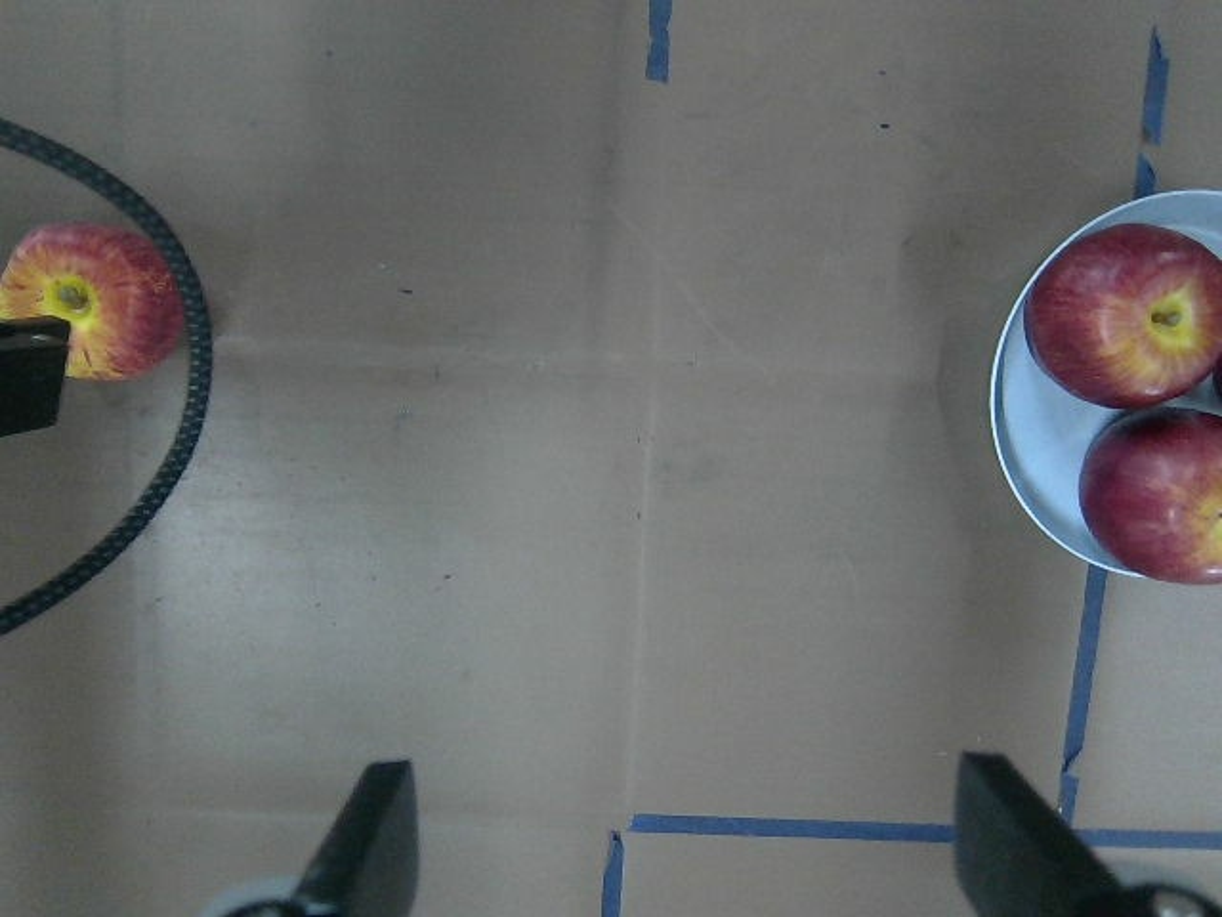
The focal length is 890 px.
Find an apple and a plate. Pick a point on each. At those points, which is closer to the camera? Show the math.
Apple: pixel (104, 277), depth ~ 36.0 cm
Plate: pixel (1045, 428), depth ~ 43.0 cm
Comparison: 36.0 < 43.0
Answer: apple
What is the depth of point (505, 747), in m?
0.457
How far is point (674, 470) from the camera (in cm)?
43.8
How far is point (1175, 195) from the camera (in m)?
0.404
